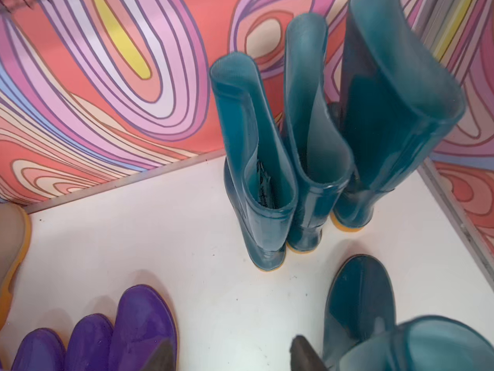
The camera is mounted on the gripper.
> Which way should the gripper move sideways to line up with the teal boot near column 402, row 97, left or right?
right
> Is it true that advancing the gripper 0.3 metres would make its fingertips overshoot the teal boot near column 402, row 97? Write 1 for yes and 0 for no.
1
